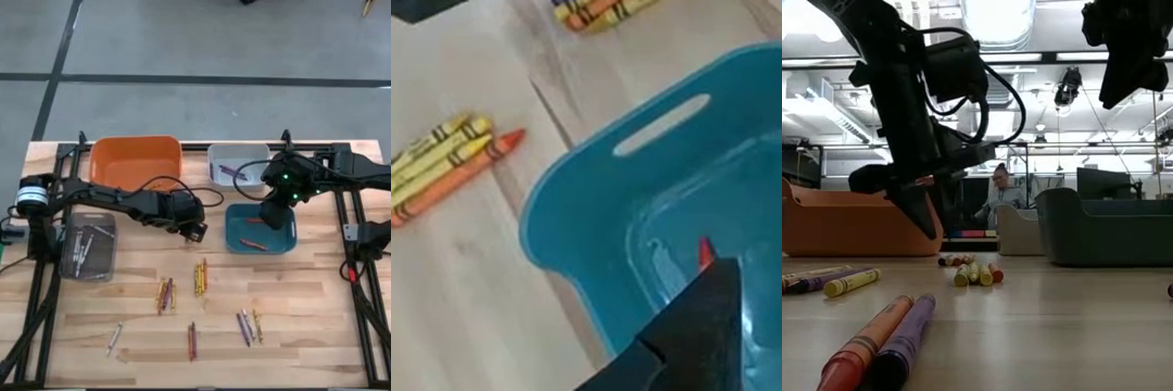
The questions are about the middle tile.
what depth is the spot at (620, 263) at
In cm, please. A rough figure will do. Its depth is about 31 centimetres.
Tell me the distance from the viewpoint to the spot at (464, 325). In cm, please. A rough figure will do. Looks like 35 centimetres.
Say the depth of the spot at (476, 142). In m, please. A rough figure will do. The spot at (476, 142) sits about 0.36 metres away.
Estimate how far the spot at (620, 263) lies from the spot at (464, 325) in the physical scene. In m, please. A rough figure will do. Straight line: 0.10 metres.
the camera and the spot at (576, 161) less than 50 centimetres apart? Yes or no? yes
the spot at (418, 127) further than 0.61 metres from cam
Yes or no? no
